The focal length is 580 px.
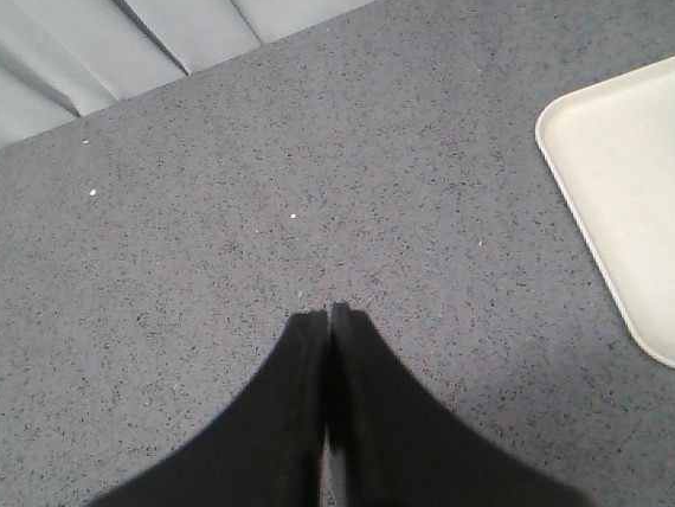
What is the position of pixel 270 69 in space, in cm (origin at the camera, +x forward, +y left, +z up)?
(58.4, 6.9, 18.9)

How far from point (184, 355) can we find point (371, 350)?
391mm

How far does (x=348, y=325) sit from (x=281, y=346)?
15mm

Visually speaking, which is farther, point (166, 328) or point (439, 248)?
point (166, 328)

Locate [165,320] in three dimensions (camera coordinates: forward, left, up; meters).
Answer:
(0.488, 0.144, -0.056)

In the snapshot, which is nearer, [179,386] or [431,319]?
[431,319]

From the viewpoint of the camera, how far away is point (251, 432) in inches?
3.00

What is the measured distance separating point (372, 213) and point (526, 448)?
0.663ft

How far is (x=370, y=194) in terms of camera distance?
0.478 meters

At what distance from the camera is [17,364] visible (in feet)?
1.705

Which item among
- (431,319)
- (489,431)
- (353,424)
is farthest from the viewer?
(431,319)

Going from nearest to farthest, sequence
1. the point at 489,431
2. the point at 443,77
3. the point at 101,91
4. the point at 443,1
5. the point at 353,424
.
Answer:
the point at 353,424 < the point at 489,431 < the point at 443,77 < the point at 443,1 < the point at 101,91

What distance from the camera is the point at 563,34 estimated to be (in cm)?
48.7

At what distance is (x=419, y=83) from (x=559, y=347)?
0.260 m

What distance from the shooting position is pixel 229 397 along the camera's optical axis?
438 millimetres

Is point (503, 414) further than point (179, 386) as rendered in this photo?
No

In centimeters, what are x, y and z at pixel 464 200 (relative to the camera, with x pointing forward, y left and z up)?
(44.7, -9.8, 4.1)

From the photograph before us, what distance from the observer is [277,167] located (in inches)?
20.58

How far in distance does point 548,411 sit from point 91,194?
0.465 metres

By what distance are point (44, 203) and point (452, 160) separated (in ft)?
1.389

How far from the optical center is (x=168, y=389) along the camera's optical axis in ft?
1.502

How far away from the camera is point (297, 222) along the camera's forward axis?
48.9 centimetres

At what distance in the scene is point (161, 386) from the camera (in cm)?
46.1
